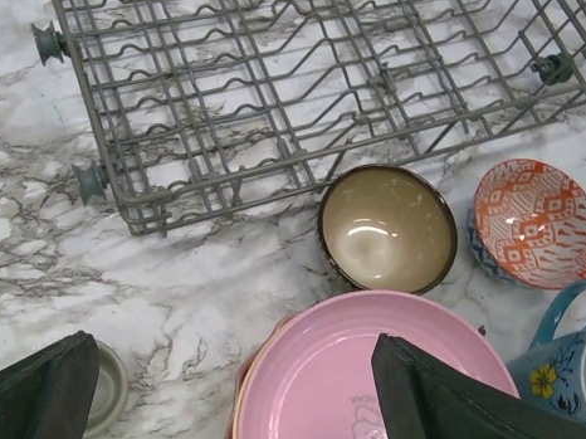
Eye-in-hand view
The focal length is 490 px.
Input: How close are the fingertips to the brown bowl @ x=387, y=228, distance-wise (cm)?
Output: Roughly 31.3 cm
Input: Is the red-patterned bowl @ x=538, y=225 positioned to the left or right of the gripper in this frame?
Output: Right
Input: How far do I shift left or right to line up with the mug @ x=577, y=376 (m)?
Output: Right: 0.213 m
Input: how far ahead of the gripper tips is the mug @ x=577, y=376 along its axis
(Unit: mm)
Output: Roughly 75 mm
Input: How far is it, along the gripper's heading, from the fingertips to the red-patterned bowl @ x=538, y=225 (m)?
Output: Roughly 0.252 m
